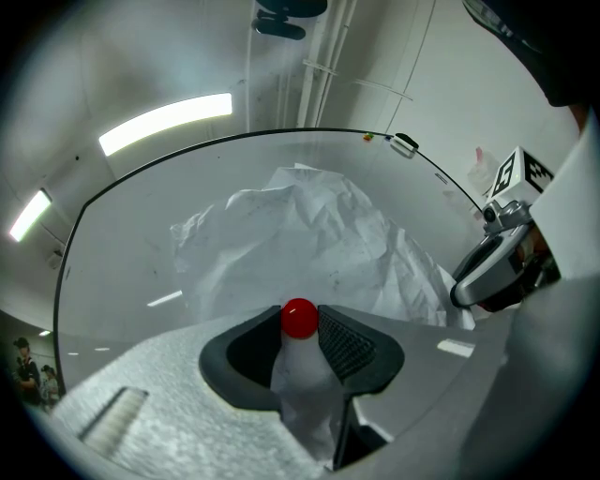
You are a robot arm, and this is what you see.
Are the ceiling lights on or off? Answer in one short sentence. The ceiling lights are on.
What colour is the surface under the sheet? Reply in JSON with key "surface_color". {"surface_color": "white"}
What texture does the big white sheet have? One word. Crumpled
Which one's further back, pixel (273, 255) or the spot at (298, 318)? pixel (273, 255)
